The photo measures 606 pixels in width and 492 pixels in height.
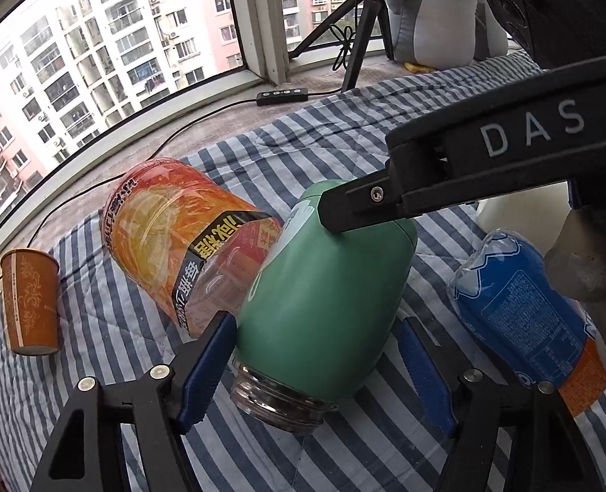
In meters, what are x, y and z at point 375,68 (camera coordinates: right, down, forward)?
(0.111, -0.280, 0.361)

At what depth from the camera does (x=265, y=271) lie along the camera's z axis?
0.382ft

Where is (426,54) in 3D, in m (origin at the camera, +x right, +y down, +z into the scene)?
(0.200, -0.319, 0.344)

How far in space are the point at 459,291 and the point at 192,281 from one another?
0.437 ft

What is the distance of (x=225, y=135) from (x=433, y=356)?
0.311 meters

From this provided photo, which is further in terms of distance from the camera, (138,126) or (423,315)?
(138,126)

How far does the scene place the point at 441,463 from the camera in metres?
0.112

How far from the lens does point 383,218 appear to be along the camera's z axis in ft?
0.270

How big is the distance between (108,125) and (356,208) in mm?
430

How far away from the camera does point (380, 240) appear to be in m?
0.113

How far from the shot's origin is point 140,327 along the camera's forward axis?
6.93 inches

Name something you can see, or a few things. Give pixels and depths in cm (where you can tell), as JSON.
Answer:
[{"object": "blue bottle", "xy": [528, 308], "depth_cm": 10.4}, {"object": "brown paper cup", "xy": [28, 299]}, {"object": "orange-labelled plastic bottle", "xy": [190, 242], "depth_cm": 11.5}, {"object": "green insulated cup", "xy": [325, 299], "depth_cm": 10.1}]

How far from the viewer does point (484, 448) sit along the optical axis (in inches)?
1.59

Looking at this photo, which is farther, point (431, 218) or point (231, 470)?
point (431, 218)

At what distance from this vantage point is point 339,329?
0.326 ft

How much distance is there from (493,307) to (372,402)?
0.087 m

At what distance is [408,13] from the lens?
308mm

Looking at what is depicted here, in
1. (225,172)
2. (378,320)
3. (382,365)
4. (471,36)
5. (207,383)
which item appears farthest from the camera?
(471,36)
